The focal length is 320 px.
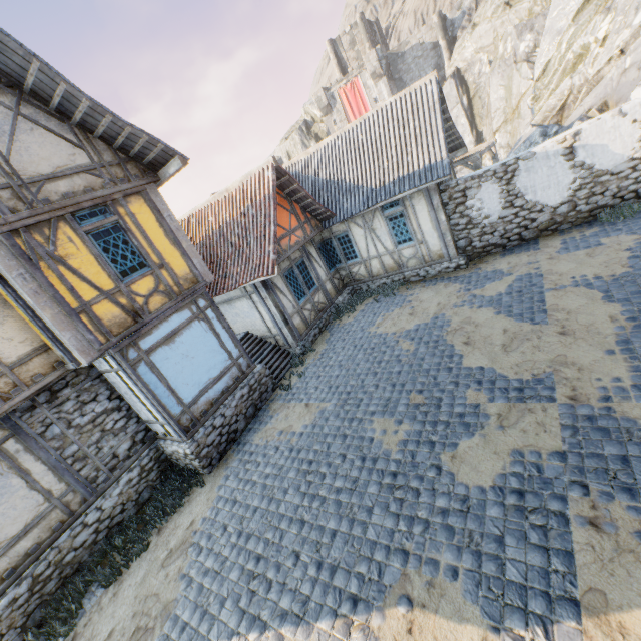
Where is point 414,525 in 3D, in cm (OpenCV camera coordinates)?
(146, 319, 499)

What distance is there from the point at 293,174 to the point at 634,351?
44.7ft

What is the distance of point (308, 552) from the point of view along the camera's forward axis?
5379 millimetres

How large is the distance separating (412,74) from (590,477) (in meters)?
47.2

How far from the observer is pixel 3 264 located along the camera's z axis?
6.11 m

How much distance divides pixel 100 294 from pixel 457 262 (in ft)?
37.0

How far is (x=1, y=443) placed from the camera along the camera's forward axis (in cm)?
673

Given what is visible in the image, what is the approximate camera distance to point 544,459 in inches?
195

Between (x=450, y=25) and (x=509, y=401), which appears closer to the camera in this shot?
(x=509, y=401)

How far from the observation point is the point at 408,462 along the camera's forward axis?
19.7 ft

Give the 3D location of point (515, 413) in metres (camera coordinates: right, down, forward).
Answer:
(3.57, 1.70, 5.87)

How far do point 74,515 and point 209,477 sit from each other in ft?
9.92

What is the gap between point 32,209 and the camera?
21.3 feet

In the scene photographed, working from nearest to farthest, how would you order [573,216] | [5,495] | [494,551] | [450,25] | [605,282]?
[494,551] → [5,495] → [605,282] → [573,216] → [450,25]

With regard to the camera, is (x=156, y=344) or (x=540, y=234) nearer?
(x=156, y=344)

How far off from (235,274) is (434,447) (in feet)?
26.7

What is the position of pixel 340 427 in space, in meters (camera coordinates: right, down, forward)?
(0.47, 2.55, 7.66)

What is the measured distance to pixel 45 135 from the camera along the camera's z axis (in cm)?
692

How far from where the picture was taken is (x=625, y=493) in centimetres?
415

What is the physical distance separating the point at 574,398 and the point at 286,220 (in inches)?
381

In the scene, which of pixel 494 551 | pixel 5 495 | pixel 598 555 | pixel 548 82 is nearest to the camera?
pixel 598 555

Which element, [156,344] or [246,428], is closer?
[156,344]

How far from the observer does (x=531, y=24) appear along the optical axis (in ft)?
84.4
